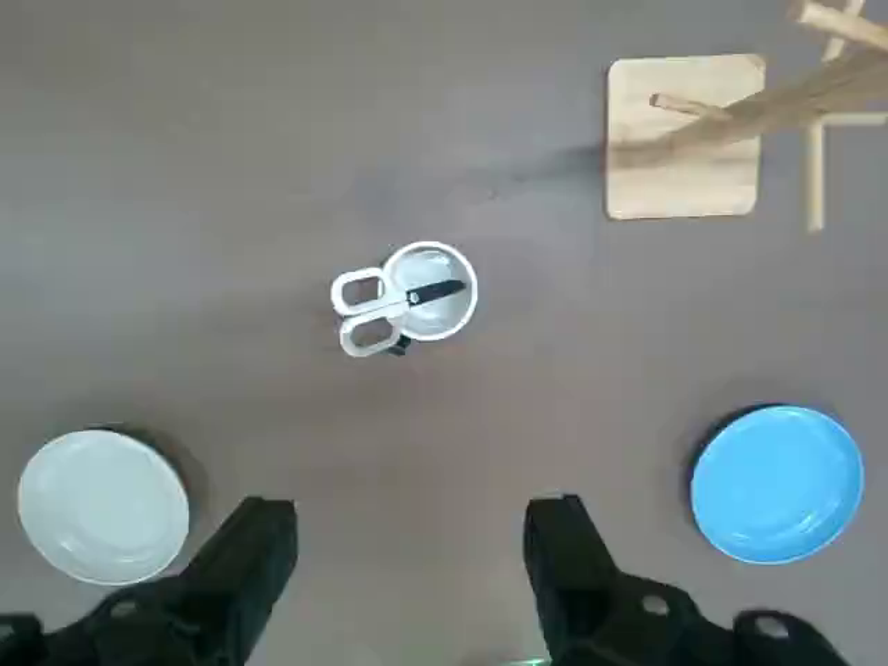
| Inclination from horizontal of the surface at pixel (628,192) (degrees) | 1 |
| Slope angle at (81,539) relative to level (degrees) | 8 |
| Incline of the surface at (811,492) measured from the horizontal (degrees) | 10 |
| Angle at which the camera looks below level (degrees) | 79 |
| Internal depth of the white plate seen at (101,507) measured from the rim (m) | 0.014 |
